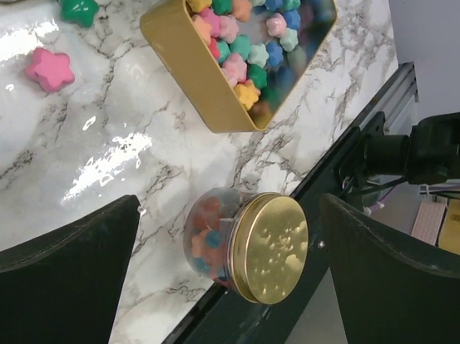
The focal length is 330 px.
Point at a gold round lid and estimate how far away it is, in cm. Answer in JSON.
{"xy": [270, 240], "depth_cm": 24.1}
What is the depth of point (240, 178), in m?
0.32
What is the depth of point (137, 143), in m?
0.23
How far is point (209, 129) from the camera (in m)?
0.28
